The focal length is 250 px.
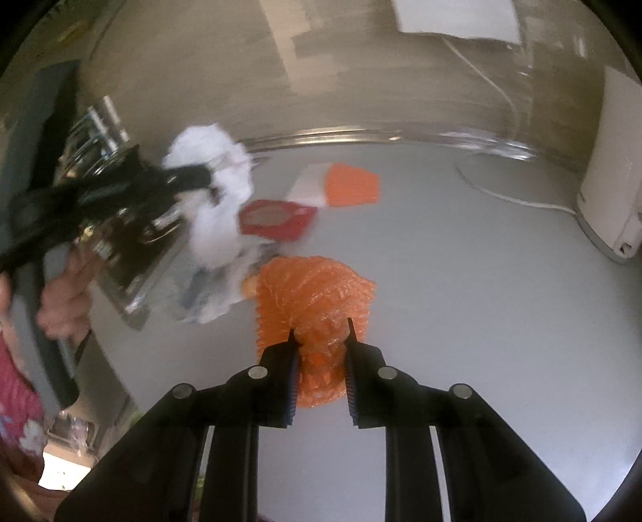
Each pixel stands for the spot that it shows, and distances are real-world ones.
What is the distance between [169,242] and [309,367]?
0.421 m

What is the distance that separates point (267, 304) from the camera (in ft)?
0.433

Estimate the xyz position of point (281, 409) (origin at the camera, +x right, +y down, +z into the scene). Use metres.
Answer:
(-0.012, 0.044, 0.065)

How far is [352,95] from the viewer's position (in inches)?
15.32

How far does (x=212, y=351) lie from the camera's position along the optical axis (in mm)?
240

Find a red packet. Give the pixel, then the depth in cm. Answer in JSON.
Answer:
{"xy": [277, 219], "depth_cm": 31.9}

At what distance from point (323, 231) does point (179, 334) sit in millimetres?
226

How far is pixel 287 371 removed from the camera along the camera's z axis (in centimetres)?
8.0

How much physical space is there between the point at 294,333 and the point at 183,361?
217mm

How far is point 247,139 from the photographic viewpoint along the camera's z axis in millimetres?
578

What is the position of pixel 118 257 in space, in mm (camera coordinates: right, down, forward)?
(-485, -18, 451)

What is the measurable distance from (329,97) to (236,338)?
45.6cm

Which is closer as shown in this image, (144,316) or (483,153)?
(144,316)

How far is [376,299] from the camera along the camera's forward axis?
232 millimetres

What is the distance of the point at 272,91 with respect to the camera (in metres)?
0.438

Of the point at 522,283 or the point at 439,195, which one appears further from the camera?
the point at 439,195

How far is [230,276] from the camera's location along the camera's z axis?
0.833 ft

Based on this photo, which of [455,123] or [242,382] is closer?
[242,382]
